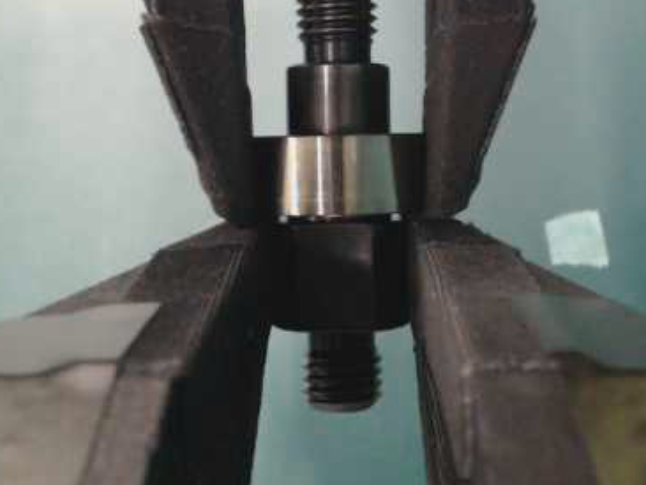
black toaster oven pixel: can't see any black toaster oven
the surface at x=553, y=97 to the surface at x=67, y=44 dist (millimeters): 104
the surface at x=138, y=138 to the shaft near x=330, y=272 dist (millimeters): 92
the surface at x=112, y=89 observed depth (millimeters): 237
